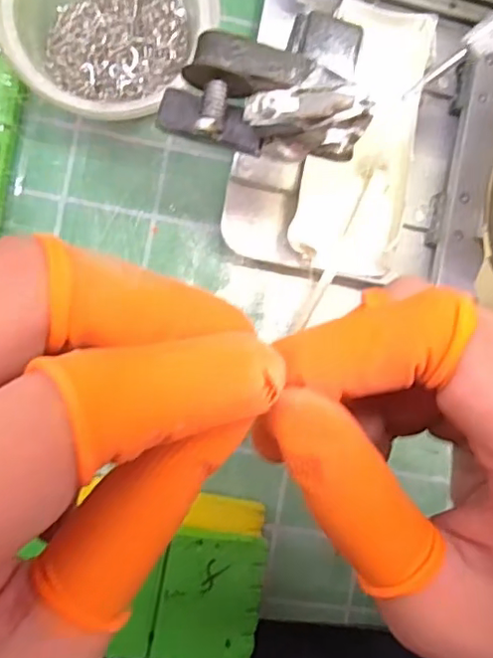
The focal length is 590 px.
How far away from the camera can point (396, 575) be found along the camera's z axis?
0.445 feet

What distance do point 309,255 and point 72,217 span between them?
0.419ft

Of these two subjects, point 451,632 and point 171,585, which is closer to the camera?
point 451,632

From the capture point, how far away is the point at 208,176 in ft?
1.046

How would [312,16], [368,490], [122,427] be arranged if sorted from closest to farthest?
[122,427] < [368,490] < [312,16]

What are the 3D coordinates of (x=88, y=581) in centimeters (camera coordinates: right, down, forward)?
(-3.1, 5.1, 12.3)

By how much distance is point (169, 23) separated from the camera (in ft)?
0.963

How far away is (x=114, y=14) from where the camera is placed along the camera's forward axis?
11.69 inches

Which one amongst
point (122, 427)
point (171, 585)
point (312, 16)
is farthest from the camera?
point (171, 585)

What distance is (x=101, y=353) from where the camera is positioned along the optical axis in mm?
102

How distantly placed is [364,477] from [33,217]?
0.243 m

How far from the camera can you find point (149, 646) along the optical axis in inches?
11.74

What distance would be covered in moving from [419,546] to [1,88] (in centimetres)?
28.7

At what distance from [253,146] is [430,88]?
0.473 feet

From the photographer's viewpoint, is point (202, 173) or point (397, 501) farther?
point (202, 173)

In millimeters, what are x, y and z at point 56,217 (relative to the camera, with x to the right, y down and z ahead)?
(-100, -60, 314)

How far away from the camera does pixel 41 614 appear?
0.396ft

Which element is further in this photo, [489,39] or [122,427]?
[489,39]

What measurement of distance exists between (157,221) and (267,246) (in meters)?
0.064

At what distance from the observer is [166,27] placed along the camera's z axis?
0.294 metres

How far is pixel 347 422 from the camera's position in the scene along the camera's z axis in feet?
0.448

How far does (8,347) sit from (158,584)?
0.229 meters

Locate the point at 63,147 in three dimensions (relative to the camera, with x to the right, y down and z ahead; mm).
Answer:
(-97, -97, 314)
